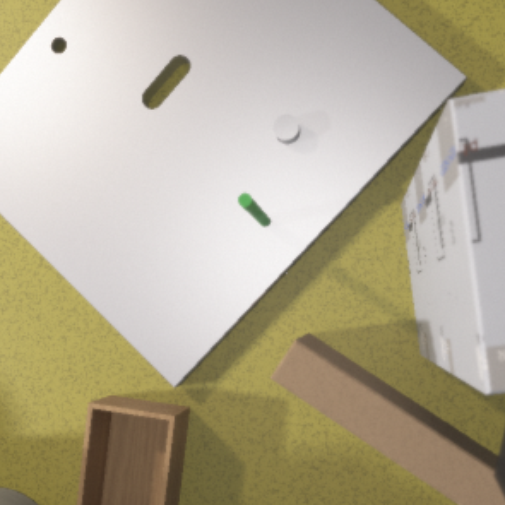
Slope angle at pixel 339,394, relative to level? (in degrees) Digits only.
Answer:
0
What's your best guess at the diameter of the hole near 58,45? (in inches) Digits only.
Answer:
0.3
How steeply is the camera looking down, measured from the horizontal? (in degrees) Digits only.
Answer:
81
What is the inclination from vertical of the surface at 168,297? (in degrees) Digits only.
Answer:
90
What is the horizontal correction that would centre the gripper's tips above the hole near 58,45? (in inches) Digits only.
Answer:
7.1
